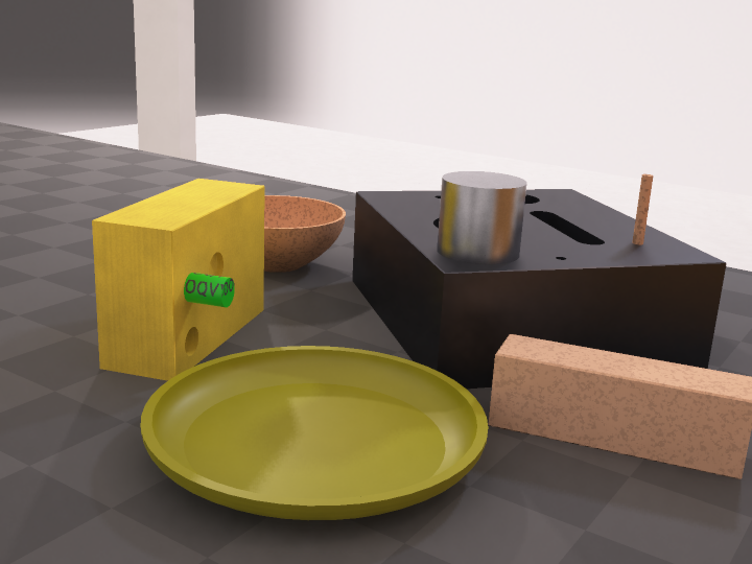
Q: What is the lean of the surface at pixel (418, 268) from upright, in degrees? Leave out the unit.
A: 0
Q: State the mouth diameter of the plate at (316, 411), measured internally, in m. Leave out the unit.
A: 0.137
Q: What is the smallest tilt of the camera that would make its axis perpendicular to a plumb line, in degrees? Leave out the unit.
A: 18
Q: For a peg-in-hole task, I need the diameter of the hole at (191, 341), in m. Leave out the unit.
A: 0.015
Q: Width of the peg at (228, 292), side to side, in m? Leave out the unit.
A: 0.015
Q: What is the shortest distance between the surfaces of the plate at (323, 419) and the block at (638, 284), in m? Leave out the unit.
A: 0.009
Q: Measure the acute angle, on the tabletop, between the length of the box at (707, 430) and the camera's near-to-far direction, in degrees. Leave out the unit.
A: 70
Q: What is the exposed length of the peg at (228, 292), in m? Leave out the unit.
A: 0.020
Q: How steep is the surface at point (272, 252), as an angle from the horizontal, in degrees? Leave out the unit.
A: 56
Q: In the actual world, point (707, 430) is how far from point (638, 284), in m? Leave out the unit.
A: 0.102
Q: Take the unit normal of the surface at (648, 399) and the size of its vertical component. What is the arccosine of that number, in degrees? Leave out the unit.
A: 90
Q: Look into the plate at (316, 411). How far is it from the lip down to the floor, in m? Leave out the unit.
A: 0.013
